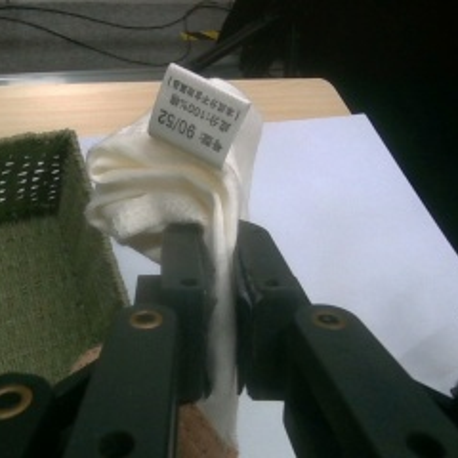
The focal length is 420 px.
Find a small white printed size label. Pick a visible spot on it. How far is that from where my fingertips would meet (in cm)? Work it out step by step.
Where the fingertips would meet: at (205, 256), depth ≈ 11.4 cm
Small white printed size label: at (199, 113), depth ≈ 10.2 cm
Ahead = object depth - fingertip depth = 10.2 - 11.4 = -1.2 cm
Right of the fingertips ≈ -0.2 cm
Down from the fingertips ≈ -3.6 cm
Straight-line distance = √(ahead² + right² + down²) = √((-1.2)² + (-0.2)² + (-3.6)²) = 3.8 cm
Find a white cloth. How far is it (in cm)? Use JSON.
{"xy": [159, 187], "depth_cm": 10.9}
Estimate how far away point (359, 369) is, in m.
0.059
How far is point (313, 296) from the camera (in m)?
0.499
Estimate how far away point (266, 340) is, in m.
0.079
